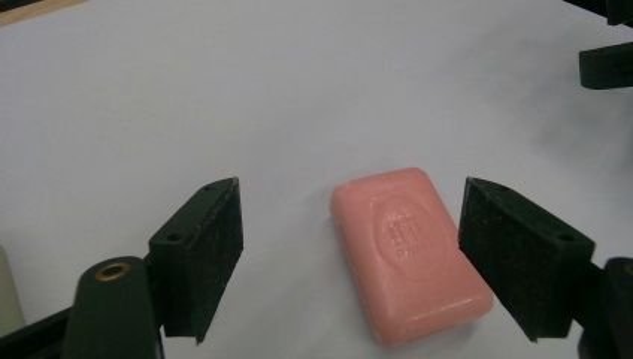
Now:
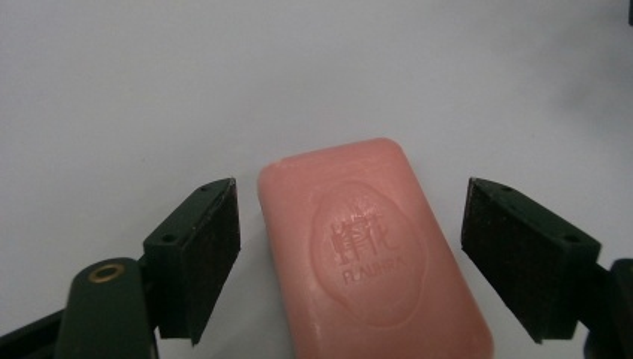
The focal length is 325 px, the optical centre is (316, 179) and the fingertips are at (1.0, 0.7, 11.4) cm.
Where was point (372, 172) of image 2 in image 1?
[409, 189]
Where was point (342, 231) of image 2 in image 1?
[394, 226]
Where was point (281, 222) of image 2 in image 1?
[353, 221]
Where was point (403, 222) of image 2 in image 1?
[432, 221]
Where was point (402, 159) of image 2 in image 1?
[428, 181]
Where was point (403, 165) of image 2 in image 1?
[429, 185]
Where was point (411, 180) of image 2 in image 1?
[435, 194]
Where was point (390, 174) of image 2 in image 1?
[421, 190]
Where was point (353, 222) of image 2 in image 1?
[400, 220]
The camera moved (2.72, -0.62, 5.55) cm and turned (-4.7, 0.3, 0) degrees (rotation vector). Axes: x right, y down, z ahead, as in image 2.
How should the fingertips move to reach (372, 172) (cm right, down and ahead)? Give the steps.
In image 1: (409, 189)
Lens distortion: small
With the camera's turn undone = (409, 189) rotated by (4.7, -0.3, 0) degrees = (407, 162)
Shift in x = 407 - 372 = 35 px
Pixels from centre = 407 - 316 = 91 px
Depth = (focal length × move right - pixels from centre × move ahead) / shift = (325 × 2.72 - 91 × 5.55) / 35 = (884 - 505.05) / 35 = 378.95 / 35 = 10.8 cm
Right of the camera = (x - centre x) × depth / focal length = (372 - 316) × 10.8 / 325 = 1.9 cm
Down from the camera = (y - centre y) × depth / focal length = (172 - 179) × 10.8 / 325 = -0.2 cm
From the fingertips = (right, down, depth) - fingertips = (1.9, -0.2, 10.8) - (1.0, 0.7, 11.4) = (0.9, -0.9, -0.6) cm
Between the fingers? maybe
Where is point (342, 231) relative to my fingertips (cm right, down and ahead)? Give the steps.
In image 1: (394, 226)
Lens distortion: small
With the camera's turn undone = (394, 226) rotated by (4.7, -0.3, 0) degrees = (392, 199)
Shift in x = 392 - 342 = 50 px
Pixels from centre = 392 - 316 = 76 px
Depth = (focal length × move right - pixels from centre × move ahead) / shift = (325 × 2.72 - 76 × 5.55) / 50 = (884 - 421.8) / 50 = 462.2 / 50 = 9.2 cm
Right of the camera = (x - centre x) × depth / focal length = (342 - 316) × 9.2 / 325 = 0.7 cm
Down from the camera = (y - centre y) × depth / focal length = (231 - 179) × 9.2 / 325 = 1.5 cm
From the fingertips = (right, down, depth) - fingertips = (0.7, 1.5, 9.2) - (1.0, 0.7, 11.4) = (-0.3, 0.8, -2.2) cm
Between the fingers? yes
